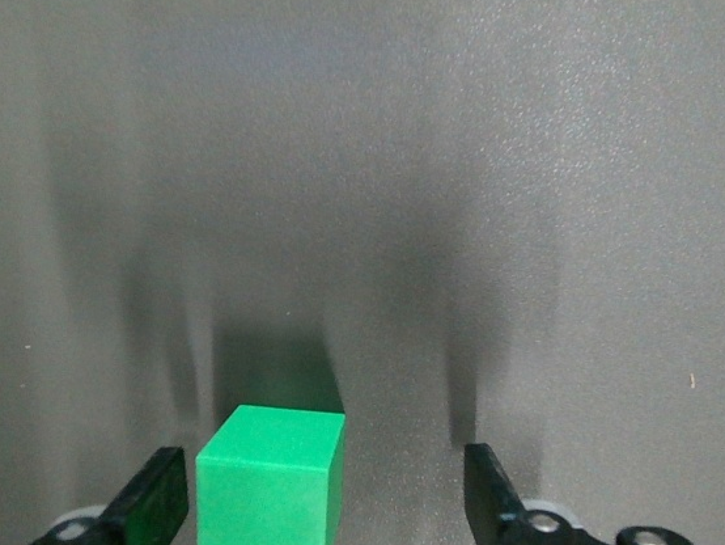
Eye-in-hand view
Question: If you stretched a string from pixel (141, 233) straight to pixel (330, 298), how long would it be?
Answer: Roughly 0.061 m

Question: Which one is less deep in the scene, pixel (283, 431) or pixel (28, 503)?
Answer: Pixel (283, 431)

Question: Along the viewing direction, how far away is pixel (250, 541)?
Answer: Roughly 0.128 m

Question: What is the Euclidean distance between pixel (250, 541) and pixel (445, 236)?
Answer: Roughly 0.098 m

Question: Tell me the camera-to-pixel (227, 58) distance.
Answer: Roughly 0.145 m

